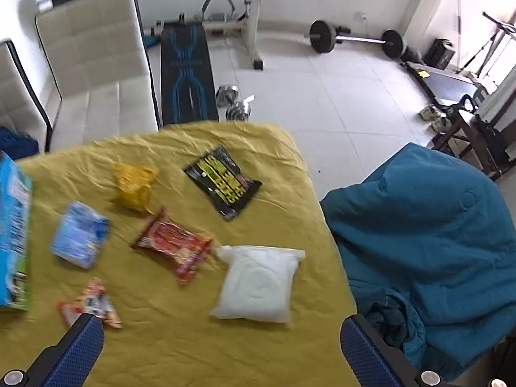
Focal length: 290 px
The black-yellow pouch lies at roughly 44.3 centimeters from the camera.
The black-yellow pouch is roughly 7.2 centimeters across.
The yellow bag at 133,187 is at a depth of 43.4 centimeters.
